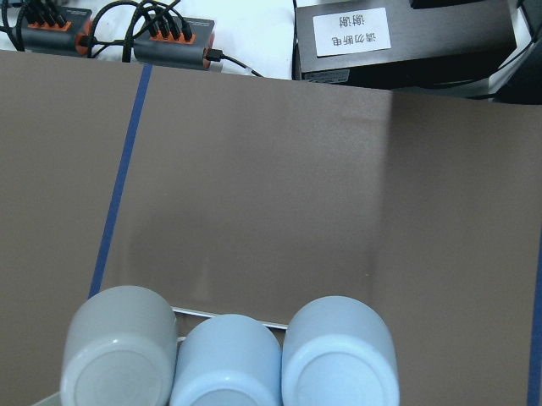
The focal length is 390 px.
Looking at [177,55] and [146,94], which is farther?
[177,55]

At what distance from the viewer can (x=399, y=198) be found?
361 mm

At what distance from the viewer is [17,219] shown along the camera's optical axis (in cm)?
39.7

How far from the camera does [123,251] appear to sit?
380mm

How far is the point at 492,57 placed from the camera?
422mm

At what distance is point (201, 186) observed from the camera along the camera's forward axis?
38.2 cm

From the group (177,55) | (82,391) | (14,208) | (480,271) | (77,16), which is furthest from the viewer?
(77,16)

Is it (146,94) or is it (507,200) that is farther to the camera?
(146,94)

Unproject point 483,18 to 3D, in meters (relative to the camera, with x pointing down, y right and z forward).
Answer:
(-0.196, 0.226, 0.415)

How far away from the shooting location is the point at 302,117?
0.382m

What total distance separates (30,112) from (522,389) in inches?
21.14

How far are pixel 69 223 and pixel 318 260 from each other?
249 millimetres

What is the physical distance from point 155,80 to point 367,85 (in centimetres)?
23.8

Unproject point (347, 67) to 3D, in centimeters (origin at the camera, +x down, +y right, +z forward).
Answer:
(-14.6, 8.2, 42.3)

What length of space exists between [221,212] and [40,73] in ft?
0.834

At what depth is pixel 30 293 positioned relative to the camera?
383mm

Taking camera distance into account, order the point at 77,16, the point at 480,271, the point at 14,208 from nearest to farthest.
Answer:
the point at 480,271
the point at 14,208
the point at 77,16

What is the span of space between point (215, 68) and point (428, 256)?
13.55 inches

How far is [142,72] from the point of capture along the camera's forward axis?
40.7 centimetres

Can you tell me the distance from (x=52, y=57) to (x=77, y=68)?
3.2cm

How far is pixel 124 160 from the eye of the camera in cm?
39.5

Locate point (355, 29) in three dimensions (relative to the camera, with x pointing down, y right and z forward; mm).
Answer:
(-189, 91, 428)

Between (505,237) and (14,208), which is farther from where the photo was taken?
(14,208)
